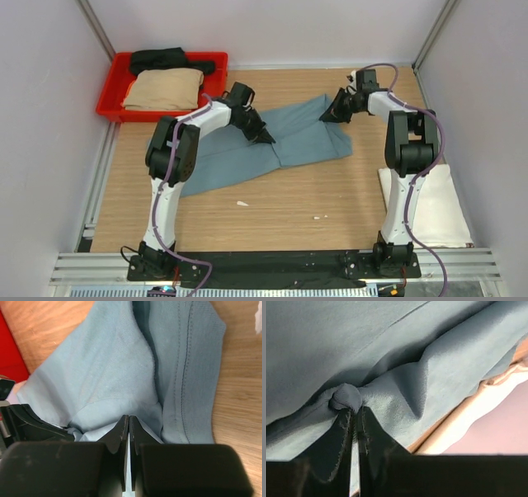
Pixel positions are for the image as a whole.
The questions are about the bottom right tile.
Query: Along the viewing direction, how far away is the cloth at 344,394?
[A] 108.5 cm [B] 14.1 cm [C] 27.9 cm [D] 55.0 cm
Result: B
